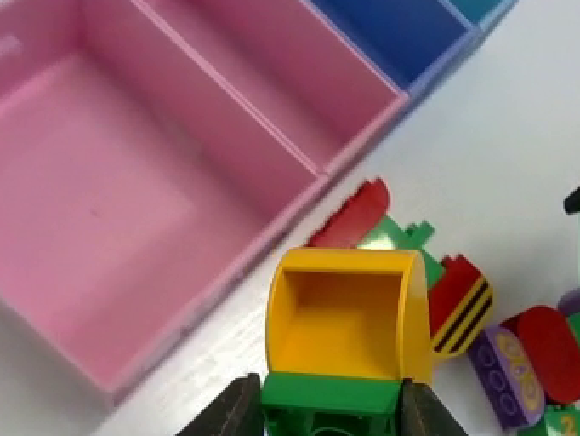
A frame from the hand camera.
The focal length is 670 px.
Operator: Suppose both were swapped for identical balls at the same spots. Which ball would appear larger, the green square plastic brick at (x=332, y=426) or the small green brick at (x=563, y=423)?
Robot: the green square plastic brick
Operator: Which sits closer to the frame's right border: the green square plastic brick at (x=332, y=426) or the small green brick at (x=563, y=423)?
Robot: the small green brick
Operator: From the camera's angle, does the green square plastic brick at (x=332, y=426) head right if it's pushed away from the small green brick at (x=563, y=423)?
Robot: no
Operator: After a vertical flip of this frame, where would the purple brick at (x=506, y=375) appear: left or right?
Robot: right
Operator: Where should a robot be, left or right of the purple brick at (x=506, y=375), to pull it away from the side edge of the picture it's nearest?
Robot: left
